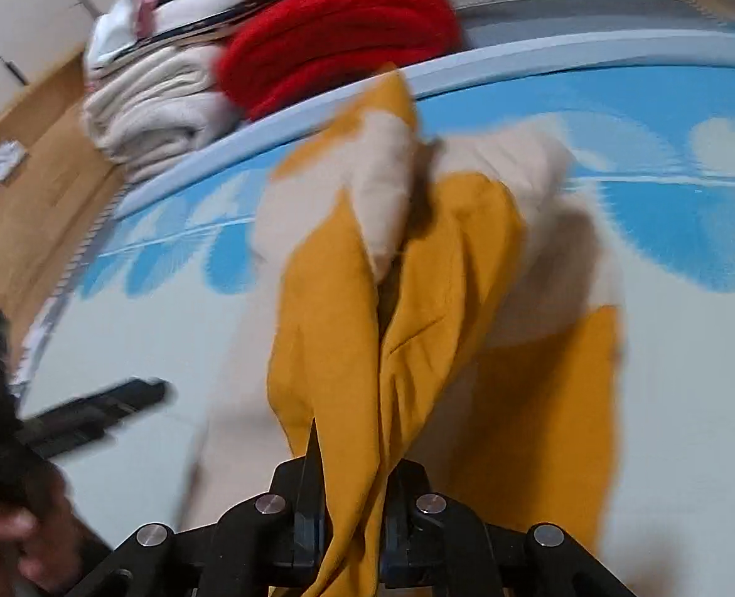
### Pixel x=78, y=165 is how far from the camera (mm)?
Approximately 1026 millimeters.

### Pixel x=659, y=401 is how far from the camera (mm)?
Approximately 225 millimeters.

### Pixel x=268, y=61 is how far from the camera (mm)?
Approximately 739 millimeters.

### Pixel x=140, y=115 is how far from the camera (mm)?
Approximately 897 millimeters.

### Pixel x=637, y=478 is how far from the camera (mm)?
Approximately 203 millimeters.

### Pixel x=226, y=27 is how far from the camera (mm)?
Approximately 769 millimeters.

